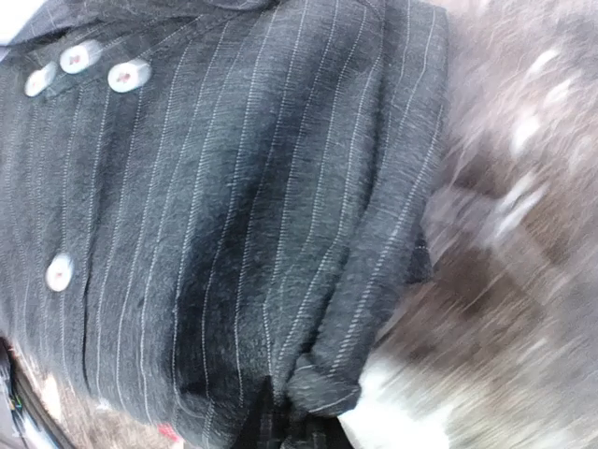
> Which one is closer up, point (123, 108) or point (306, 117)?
point (306, 117)
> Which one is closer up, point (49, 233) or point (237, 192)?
point (237, 192)
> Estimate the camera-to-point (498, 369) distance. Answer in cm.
11.4
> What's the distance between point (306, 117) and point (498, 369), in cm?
13.6
